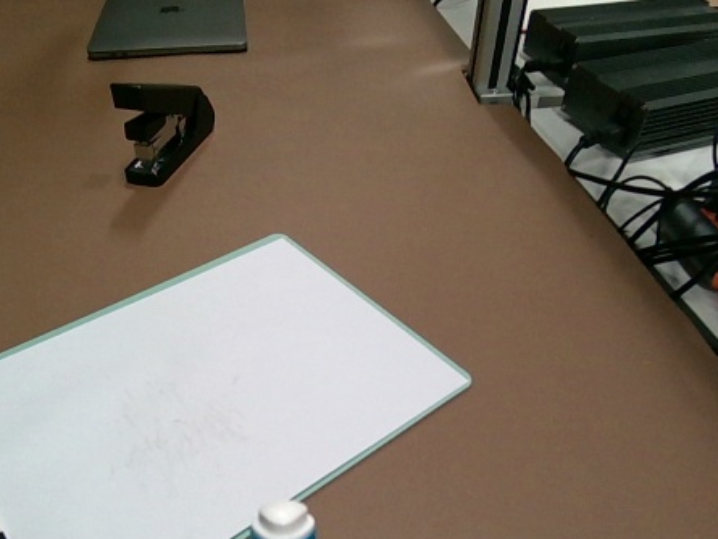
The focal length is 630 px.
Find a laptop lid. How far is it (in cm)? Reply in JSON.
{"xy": [189, 15], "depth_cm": 91.8}
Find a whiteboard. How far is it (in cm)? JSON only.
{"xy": [128, 438], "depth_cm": 37.7}
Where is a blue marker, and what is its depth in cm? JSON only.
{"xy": [283, 530], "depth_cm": 14.9}
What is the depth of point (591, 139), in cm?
62.5
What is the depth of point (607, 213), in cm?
57.5
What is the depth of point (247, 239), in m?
0.530
